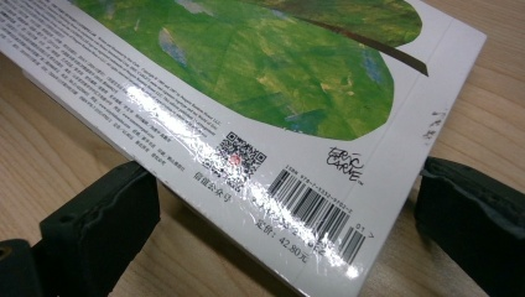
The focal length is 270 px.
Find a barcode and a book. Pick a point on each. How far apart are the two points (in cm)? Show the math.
Barcode: at (323, 218), depth ≈ 7.9 cm
Book: at (276, 102), depth ≈ 9.7 cm
Gap in the image plane ≈ 4.0 cm
Depth gap = 9.7 − 7.9 = 1.8 cm
Distance = √(gap in the image plane² + depth gap²) = √(4.0² + 1.8²) = 4.4 cm
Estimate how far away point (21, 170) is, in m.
0.11
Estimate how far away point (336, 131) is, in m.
0.09
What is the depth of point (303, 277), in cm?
7.3
